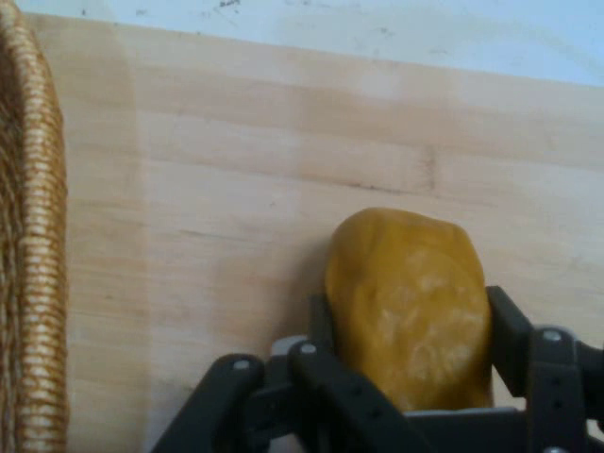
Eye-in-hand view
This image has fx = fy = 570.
Q1. Checking: how far is the potato at <406, 283> from my camera right now in centimeters?
A1. 16.1 centimetres.

Q2. The point at <570, 110> or the point at <41, 422>, farther from camera?
A2. The point at <570, 110>.

Q3. How much depth separates the point at <33, 429> from the board at <235, 189> in centimeters?
A3. 10.6 centimetres.

Q4. Not the pixel distance, the real one: how far is the board at <235, 189> from the potato at <406, 283> in centimeters?
A4. 10.8 centimetres.

Q5. Depth estimate for the point at <90, 379>, please. Give it in centimeters.
A5. 21.3 centimetres.

Q6. Tell me if the point at <169, 139> is nearer to the camera than 40 centimetres. (Y/N)
A6. Y.

